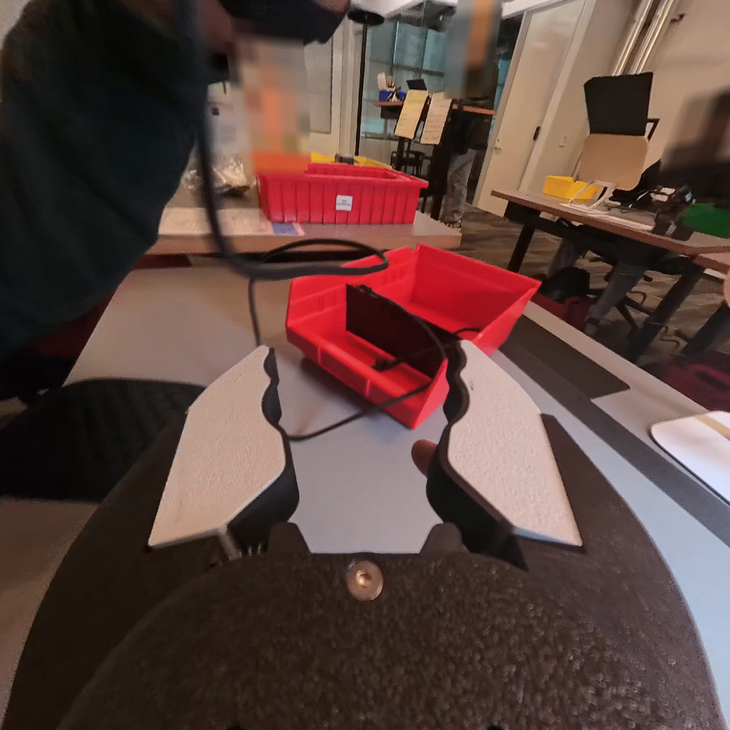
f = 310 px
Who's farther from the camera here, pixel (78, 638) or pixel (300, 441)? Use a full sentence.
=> In terms of distance to the camera, between pixel (78, 638) and pixel (300, 441) the larger belongs to pixel (300, 441).
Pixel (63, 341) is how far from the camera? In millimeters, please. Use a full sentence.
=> Pixel (63, 341) lies at roughly 612mm from the camera.
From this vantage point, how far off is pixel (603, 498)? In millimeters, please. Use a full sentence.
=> The estimated depth of pixel (603, 498) from the camera is 66mm.
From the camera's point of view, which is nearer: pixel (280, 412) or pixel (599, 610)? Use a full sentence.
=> The nearer to the camera, of pixel (280, 412) and pixel (599, 610), is pixel (599, 610).
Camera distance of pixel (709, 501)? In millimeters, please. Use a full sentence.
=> The distance between the camera and pixel (709, 501) comes out to 298mm.
